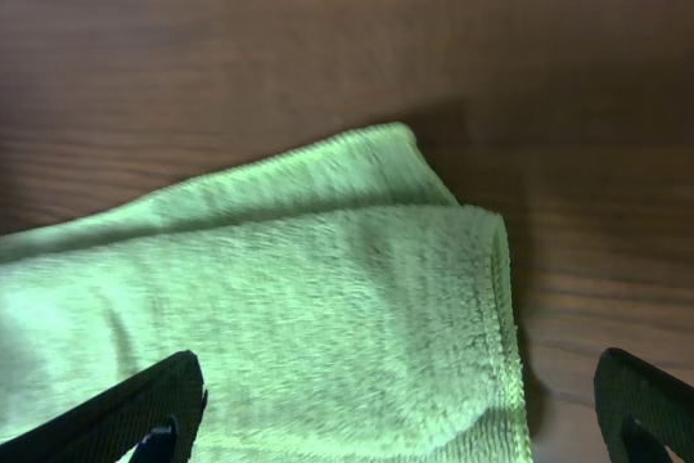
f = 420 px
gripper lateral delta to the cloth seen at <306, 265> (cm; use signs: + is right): -3.0
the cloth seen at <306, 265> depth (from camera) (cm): 14.6
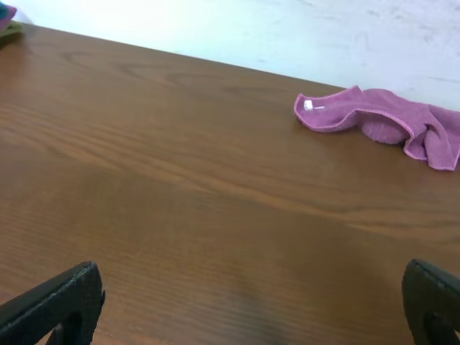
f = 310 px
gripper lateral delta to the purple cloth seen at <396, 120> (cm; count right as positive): 19.0
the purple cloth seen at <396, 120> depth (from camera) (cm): 40.0
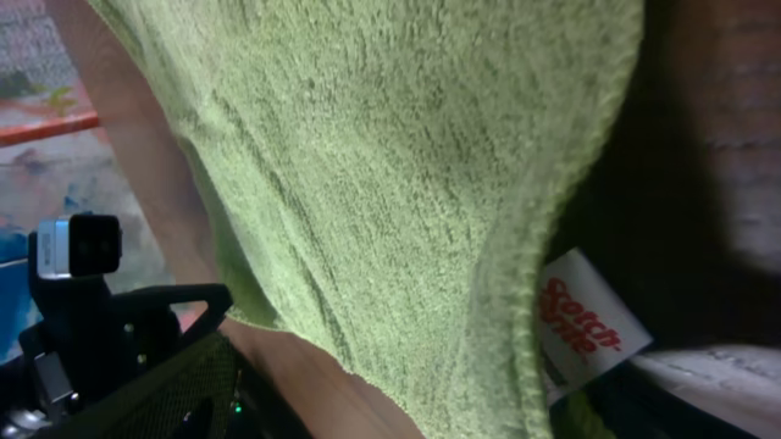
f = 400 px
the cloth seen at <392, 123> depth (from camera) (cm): 10.6
